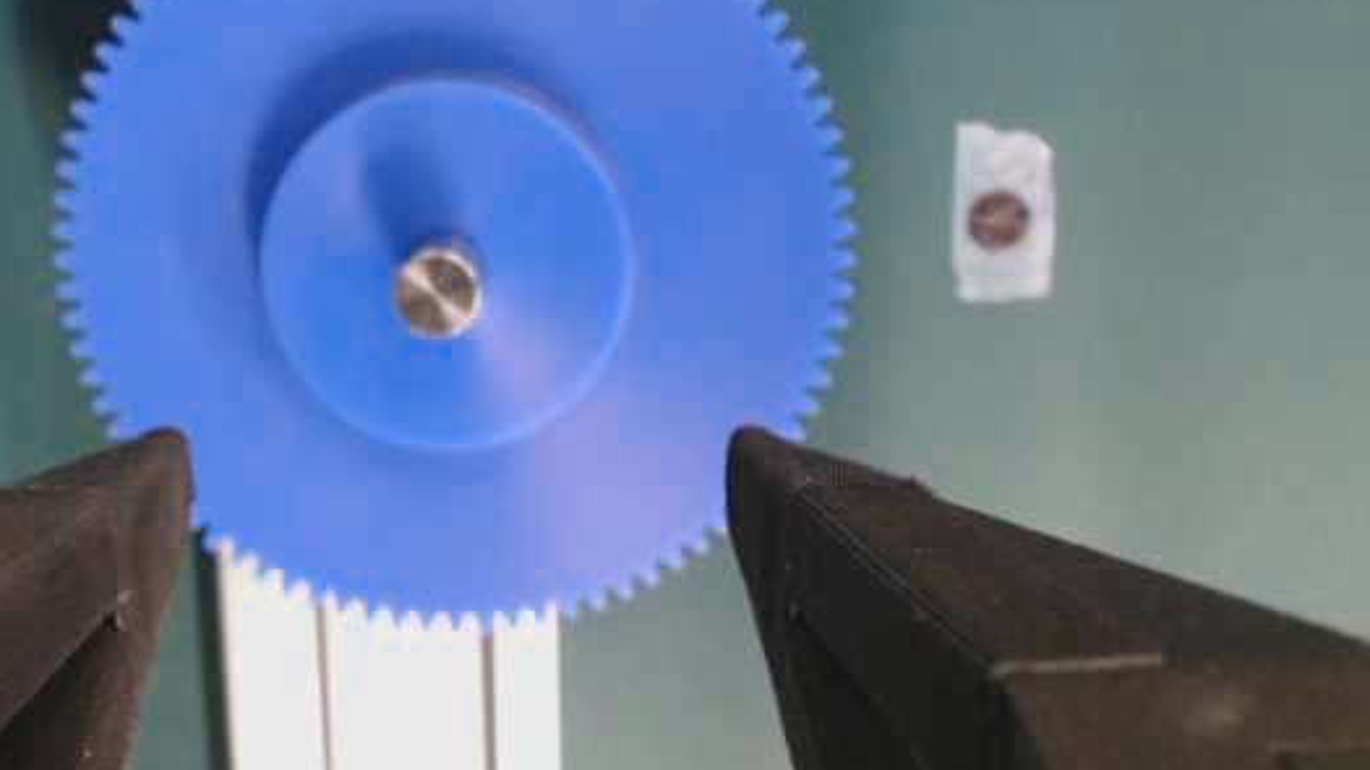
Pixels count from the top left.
The shaft is roughly 12 mm across.
